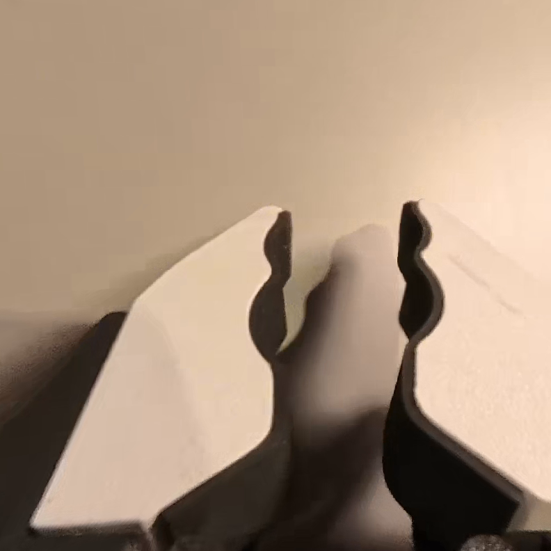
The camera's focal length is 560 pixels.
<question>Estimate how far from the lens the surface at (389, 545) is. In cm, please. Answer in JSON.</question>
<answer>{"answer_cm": 14.3}</answer>
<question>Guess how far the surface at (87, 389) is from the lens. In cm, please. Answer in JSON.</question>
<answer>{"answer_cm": 8.5}</answer>
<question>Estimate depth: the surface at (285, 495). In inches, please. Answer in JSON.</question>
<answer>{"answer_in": 5.6}</answer>
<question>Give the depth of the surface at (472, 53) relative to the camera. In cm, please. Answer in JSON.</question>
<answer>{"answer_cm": 17.8}</answer>
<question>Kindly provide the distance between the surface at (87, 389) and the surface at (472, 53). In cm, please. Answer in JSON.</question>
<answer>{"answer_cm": 16.0}</answer>
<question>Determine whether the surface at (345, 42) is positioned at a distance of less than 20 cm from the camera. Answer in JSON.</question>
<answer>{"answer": true}</answer>
